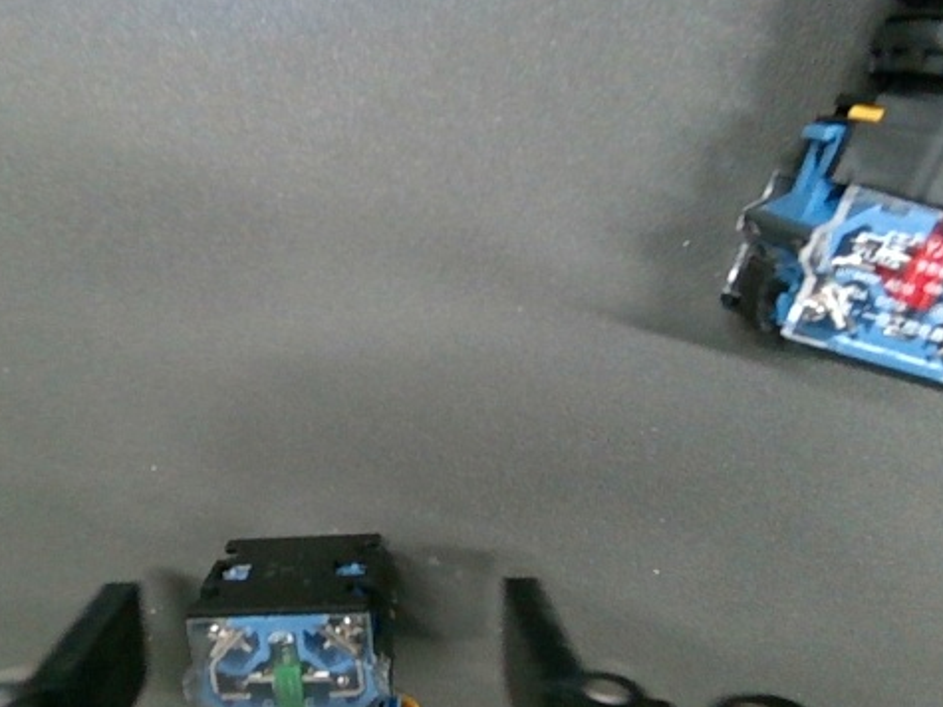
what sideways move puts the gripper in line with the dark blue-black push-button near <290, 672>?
0.004 meters to the left
